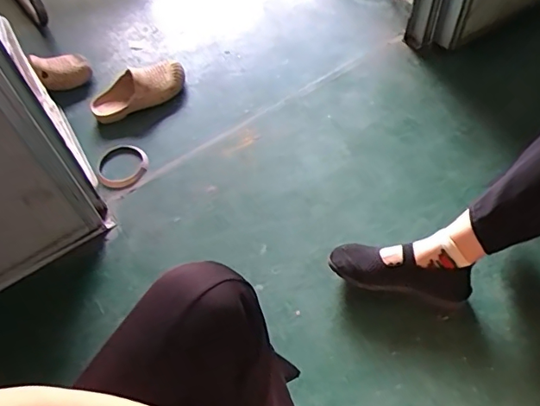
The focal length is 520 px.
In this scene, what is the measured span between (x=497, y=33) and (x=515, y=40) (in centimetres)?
5.8

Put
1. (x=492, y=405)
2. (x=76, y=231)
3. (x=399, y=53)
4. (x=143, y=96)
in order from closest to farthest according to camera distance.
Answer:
(x=492, y=405), (x=76, y=231), (x=143, y=96), (x=399, y=53)

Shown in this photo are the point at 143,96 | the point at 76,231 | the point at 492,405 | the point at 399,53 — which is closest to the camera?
the point at 492,405

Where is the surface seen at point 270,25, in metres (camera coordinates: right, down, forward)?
(0.001, -0.403, 1.181)

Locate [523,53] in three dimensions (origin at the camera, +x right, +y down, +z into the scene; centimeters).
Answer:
(61.6, -36.2, 126.5)

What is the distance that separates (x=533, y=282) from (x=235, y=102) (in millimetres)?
705

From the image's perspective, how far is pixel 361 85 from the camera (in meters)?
1.175

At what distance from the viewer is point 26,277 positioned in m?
1.000

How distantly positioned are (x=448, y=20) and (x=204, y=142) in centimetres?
59.7

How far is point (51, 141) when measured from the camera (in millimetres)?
826

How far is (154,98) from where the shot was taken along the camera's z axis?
1126 mm

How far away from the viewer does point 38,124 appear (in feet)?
2.562

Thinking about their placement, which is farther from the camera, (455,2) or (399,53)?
(399,53)

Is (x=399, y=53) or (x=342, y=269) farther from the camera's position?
(x=399, y=53)

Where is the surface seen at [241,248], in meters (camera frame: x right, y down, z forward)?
(-0.057, 0.089, 1.024)

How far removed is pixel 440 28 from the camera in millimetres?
1160

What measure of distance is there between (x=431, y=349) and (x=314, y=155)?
0.449 meters

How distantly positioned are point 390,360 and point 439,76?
26.50 inches

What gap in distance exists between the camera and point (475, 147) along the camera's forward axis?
1.106m

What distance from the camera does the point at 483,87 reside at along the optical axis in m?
1.270

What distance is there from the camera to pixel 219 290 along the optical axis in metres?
0.526

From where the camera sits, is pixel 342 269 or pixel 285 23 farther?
pixel 285 23

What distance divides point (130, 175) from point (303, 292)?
1.459 ft
